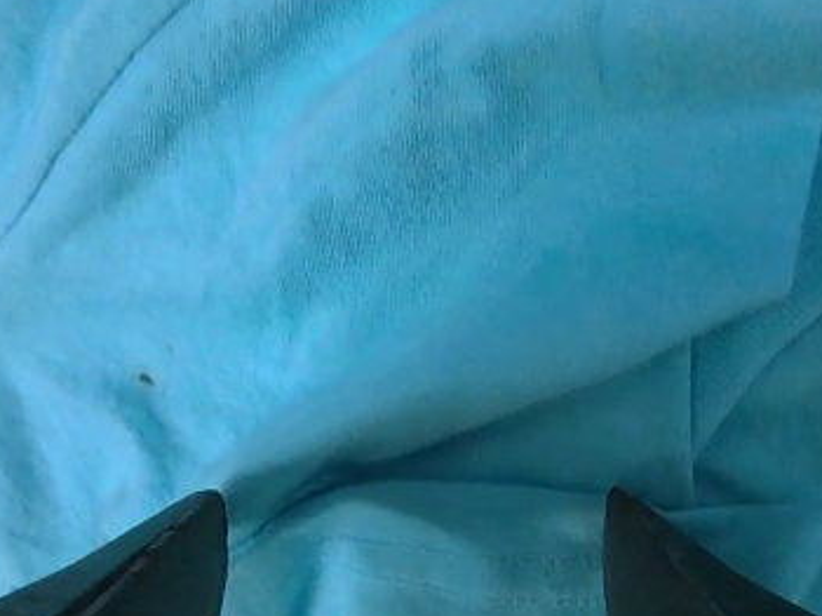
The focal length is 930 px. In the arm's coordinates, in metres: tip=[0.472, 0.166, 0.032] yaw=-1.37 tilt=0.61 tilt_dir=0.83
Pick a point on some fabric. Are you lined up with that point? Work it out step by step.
Fabric: at (412, 193)
Going straight down, the gripper lands at: (439, 483)
Error right in the image ≈ -0.003 m
Error up in the image ≈ 0.050 m
Image right, in the arm's axes = (cos(yaw), sin(yaw)) = (cos(-1.37), sin(-1.37)) = (0.199, -0.980)
Image up, in the arm's axes = (-sin(yaw), cos(yaw)) = (0.980, 0.199)
Move = error right × image right + error up × image up = -0.003 × (0.199, -0.980) + 0.050 × (0.980, 0.199) = (0.048, 0.013) m
Goal = tip + move = (0.472, 0.166) + (0.048, 0.013) = (0.520, 0.179) m
Distance to move = √(0.048² + 0.013²) = 0.050 m
Lined up (within 0.02 m)? 0.050 ≥ 0.02, so no
